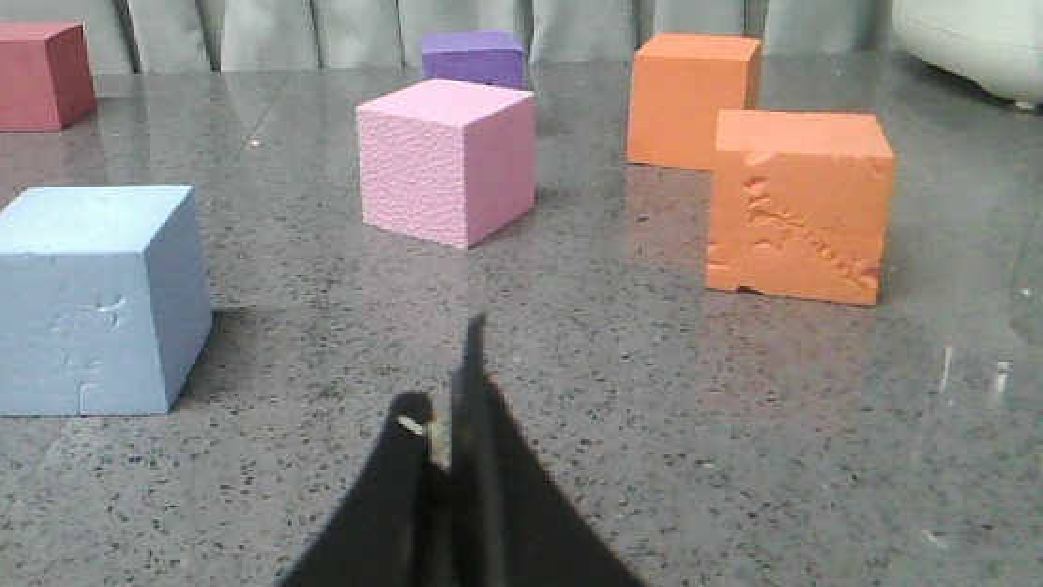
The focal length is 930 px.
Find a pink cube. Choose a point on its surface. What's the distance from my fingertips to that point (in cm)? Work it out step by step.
Where the fingertips would meet: at (455, 461), depth: about 11.7 cm
Pink cube: at (27, 74), depth: about 60.3 cm
Ahead = object depth - fingertip depth = 60.3 - 11.7 = 48.6 cm
Right of the fingertips: about -26.2 cm
Down from the fingertips: about -11.6 cm
Straight-line distance = sqrt(ahead^2 + right^2 + down^2) = sqrt(48.6^2 + (-26.2)^2 + (-11.6)^2) = 56.4 cm
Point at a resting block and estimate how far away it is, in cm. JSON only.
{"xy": [82, 283], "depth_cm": 29.1}
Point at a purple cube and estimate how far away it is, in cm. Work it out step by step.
Pixel: (489, 57)
Edges: (423, 59), (523, 59)
Apparent span = 523 - 423 = 100 px
Actual span: about 5.8 cm
Depth = focal length * actual span / apparent span = 930 * 5.8 / 100 = 53.9 cm
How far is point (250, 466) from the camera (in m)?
0.28
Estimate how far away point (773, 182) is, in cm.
35.2
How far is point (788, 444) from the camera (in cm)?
28.1
